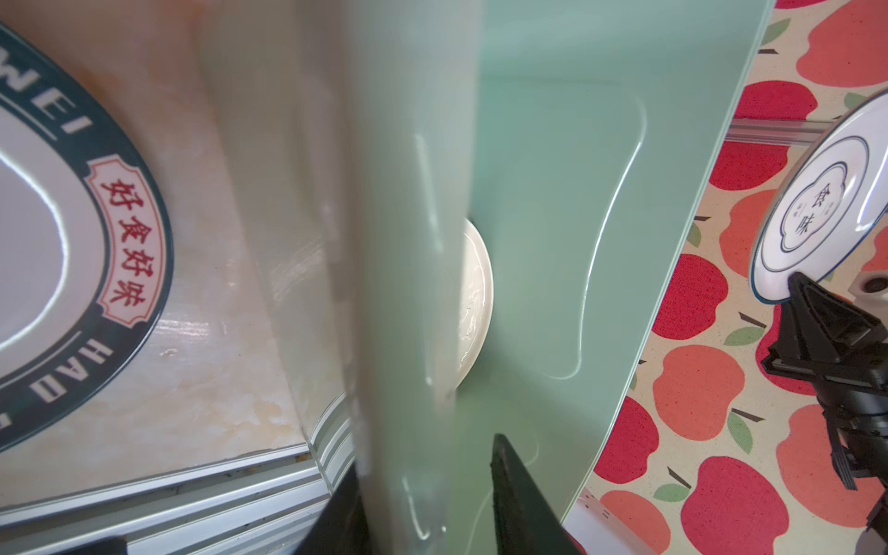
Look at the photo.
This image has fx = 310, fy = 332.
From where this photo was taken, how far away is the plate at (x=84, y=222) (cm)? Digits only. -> 14.1
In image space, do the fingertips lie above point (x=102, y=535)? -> yes
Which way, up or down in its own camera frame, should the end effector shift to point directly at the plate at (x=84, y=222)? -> up
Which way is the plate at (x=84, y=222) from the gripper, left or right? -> left
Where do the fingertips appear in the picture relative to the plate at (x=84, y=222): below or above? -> below
